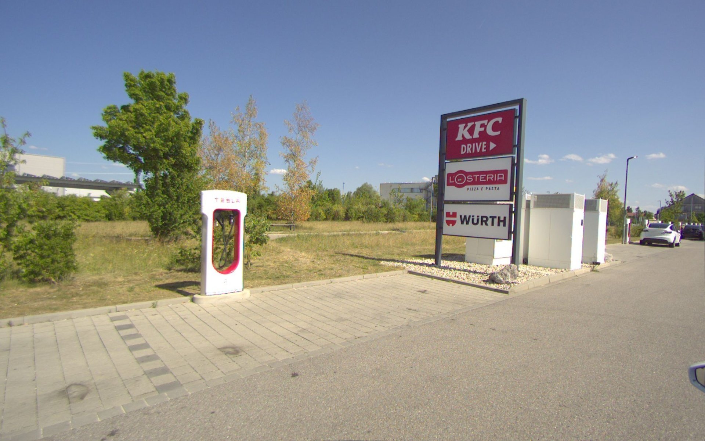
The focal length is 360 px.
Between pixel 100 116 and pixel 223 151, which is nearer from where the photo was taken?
pixel 100 116

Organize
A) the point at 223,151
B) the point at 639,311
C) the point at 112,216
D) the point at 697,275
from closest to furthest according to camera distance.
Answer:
1. the point at 639,311
2. the point at 697,275
3. the point at 223,151
4. the point at 112,216

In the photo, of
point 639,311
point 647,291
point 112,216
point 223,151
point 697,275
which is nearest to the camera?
point 639,311

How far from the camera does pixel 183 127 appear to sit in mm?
10567

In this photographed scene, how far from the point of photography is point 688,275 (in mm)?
10581

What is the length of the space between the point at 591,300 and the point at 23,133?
1047 cm

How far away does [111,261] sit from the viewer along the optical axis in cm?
846

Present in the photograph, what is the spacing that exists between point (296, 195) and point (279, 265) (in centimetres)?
1772

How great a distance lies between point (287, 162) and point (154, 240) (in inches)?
661

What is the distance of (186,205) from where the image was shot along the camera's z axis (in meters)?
11.7

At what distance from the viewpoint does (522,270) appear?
9757 millimetres

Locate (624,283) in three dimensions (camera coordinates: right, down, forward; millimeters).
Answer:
(6794, 1465, 9109)

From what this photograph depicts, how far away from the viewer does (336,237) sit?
59.7ft

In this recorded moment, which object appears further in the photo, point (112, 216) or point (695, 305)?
point (112, 216)

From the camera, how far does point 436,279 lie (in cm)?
889

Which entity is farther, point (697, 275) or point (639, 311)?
point (697, 275)

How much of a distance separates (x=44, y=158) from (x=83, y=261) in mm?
60794

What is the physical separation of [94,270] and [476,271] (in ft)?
29.3

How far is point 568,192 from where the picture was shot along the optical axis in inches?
429

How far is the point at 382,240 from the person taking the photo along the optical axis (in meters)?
16.8

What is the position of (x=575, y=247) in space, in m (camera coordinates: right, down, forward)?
(6.95, 0.73, 11.39)

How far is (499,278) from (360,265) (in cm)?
363

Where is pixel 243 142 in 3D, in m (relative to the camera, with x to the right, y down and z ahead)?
(-8.47, -5.87, 27.31)
